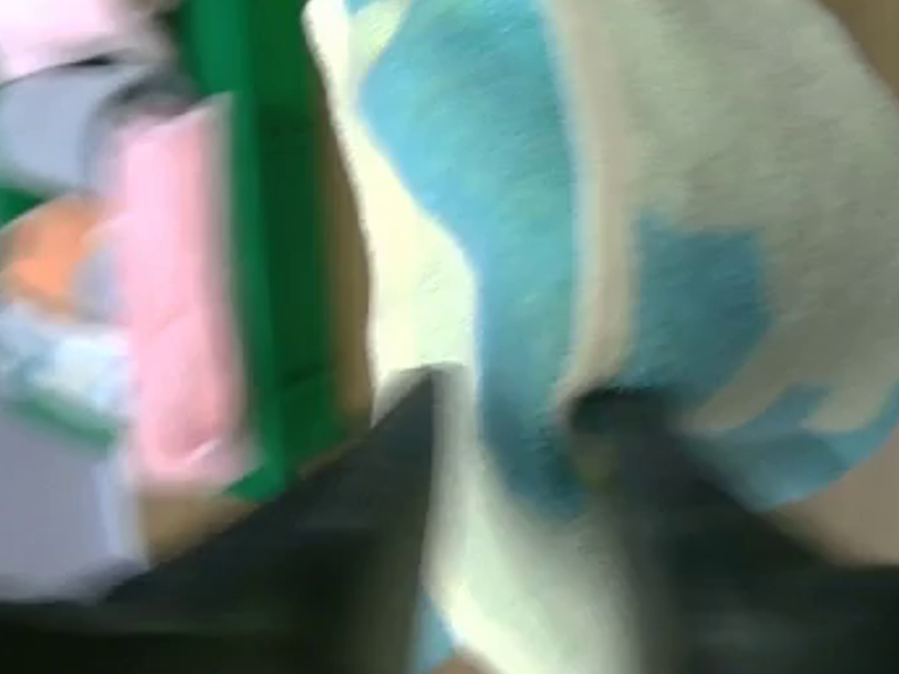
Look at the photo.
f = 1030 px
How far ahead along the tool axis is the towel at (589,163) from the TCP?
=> 0.8 cm.
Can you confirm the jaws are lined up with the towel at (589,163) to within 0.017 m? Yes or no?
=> No.
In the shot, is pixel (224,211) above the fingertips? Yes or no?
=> Yes.
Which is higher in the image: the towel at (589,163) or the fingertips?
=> The towel at (589,163).
